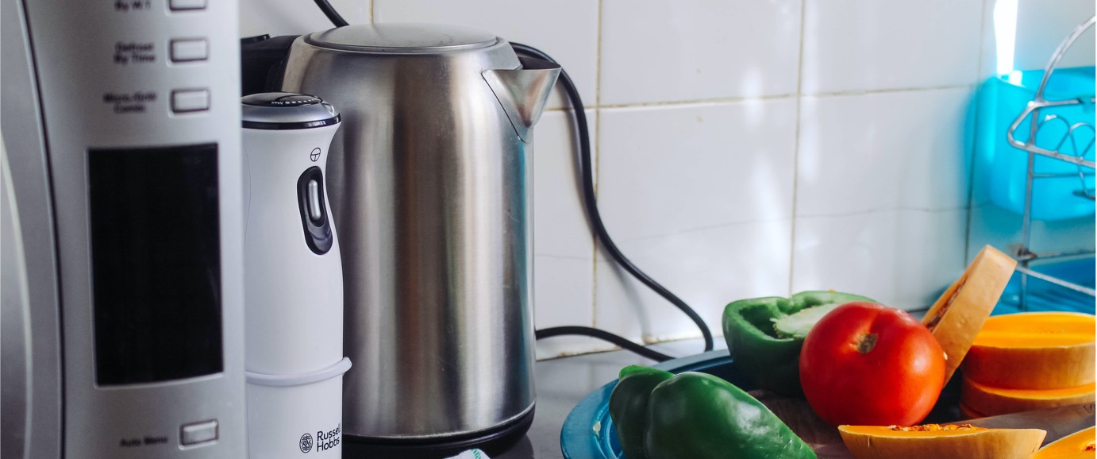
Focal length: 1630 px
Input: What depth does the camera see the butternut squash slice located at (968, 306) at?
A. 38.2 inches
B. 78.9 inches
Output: A.
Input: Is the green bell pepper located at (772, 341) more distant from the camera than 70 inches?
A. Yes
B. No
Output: B.
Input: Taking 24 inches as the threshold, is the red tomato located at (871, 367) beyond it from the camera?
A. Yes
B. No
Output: A.
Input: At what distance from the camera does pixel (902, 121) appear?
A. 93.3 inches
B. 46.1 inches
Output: B.
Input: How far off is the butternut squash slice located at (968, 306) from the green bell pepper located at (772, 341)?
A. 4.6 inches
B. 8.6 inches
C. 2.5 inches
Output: A.
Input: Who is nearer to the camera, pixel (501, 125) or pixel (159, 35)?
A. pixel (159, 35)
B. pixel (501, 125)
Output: A.
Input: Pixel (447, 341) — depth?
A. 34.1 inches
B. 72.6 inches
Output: A.
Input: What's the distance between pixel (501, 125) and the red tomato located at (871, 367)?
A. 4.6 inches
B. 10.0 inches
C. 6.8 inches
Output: B.
